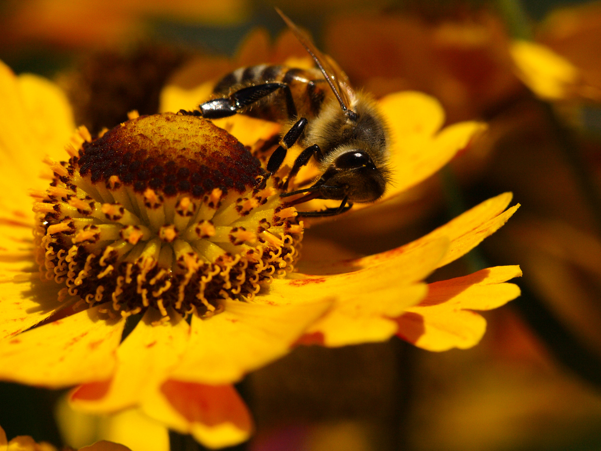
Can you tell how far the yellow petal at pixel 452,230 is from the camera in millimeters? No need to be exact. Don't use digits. Sixty millimetres.
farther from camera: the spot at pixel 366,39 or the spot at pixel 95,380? The spot at pixel 366,39.
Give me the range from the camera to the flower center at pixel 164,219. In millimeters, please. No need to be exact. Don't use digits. Fifty-seven millimetres.
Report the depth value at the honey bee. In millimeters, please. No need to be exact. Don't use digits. Sixty-five millimetres.
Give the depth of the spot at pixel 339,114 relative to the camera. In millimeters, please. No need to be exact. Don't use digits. Sixty-four millimetres.
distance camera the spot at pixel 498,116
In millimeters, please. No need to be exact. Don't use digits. Eighty-three millimetres.
